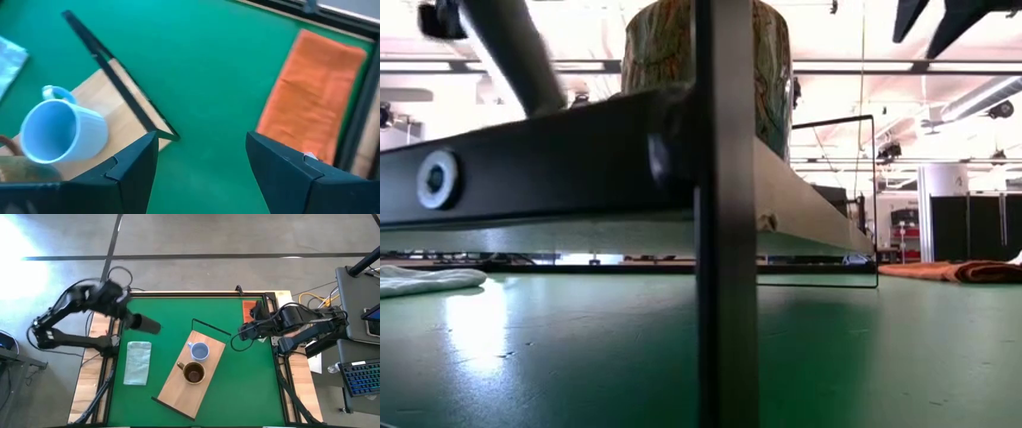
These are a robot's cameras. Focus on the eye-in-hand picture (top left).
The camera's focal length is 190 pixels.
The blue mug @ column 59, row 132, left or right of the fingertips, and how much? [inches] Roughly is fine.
left: 9 inches
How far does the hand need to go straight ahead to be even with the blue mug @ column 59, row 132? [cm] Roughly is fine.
19 centimetres
